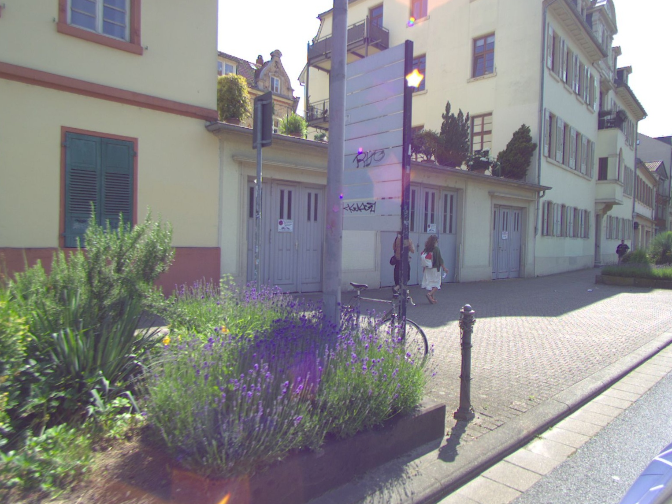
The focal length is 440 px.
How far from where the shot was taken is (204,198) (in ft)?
30.6

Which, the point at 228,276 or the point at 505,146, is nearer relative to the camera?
the point at 228,276

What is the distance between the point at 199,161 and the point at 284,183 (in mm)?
2333

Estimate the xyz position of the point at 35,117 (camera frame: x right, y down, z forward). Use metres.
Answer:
(-5.11, -2.20, 7.18)

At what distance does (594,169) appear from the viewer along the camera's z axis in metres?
25.1

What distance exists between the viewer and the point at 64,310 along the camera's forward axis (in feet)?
11.8

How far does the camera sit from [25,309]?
132 inches

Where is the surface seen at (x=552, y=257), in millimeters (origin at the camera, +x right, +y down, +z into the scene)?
(9724, 250, 20114)

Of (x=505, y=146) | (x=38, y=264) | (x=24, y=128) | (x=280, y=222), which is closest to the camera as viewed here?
(x=38, y=264)

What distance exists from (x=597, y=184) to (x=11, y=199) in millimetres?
28028

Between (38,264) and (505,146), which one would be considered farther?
(505,146)

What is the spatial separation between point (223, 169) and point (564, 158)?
17.5 m

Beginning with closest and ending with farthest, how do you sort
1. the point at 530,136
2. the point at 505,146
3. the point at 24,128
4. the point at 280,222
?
1. the point at 24,128
2. the point at 280,222
3. the point at 530,136
4. the point at 505,146

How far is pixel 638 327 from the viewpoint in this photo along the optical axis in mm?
7787

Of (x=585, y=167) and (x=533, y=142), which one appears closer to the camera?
(x=533, y=142)

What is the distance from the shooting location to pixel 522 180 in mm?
18643

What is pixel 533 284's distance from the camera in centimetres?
1557

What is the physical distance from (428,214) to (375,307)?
19.1 ft

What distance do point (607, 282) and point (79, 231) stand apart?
57.9 feet

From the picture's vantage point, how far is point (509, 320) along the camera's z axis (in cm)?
835

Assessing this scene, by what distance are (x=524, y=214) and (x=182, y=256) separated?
14.2 metres

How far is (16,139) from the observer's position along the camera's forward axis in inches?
276

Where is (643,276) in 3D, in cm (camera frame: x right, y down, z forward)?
(1110, 83, 1636)
